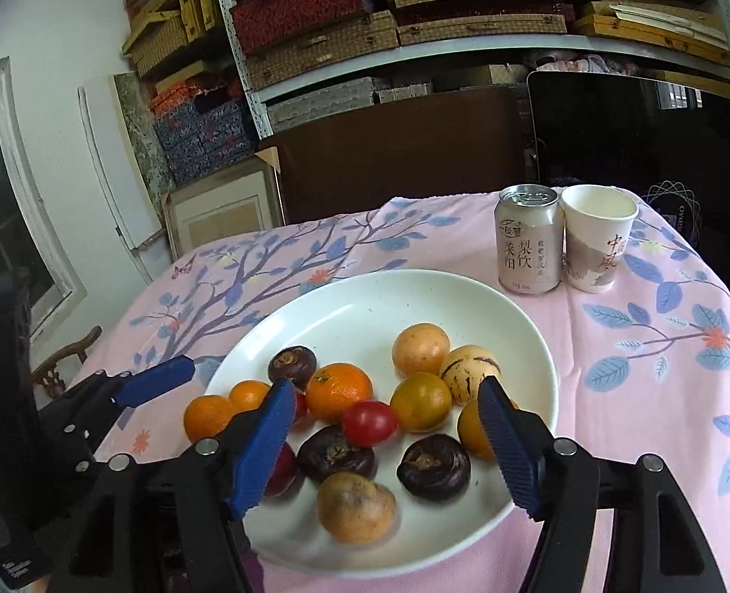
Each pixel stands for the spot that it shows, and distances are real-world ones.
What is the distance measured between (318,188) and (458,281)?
945 millimetres

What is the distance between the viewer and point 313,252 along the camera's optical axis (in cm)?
45.2

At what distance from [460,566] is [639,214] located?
44.3 centimetres

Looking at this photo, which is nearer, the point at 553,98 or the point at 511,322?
the point at 511,322

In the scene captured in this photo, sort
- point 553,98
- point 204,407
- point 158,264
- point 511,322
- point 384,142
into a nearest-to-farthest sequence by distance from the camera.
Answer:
point 204,407 < point 511,322 < point 553,98 < point 384,142 < point 158,264

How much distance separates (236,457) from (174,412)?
0.882 feet

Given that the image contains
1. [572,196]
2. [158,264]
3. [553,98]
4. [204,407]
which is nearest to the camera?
[204,407]

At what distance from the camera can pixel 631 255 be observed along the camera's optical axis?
0.257 m

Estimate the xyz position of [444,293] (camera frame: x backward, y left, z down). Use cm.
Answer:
(-27.8, -6.9, -0.3)

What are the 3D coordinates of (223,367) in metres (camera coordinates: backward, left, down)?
(-0.263, 0.124, 0.061)

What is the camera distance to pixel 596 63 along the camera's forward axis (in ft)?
2.125

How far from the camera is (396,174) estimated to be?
3.331 feet

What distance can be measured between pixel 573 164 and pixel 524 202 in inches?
30.08

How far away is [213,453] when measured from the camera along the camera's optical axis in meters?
0.069

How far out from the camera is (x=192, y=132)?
1.185 meters

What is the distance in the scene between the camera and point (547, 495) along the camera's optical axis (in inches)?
2.30

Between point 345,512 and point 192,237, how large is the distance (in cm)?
142.0

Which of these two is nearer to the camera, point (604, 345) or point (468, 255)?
point (604, 345)

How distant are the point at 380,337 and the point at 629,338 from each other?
8.37 inches

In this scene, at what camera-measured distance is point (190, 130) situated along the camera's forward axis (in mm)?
1180

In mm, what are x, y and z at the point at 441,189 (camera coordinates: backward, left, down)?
(-1003, -245, -346)

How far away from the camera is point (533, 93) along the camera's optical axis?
69.0 centimetres

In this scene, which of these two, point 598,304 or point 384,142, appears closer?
point 598,304
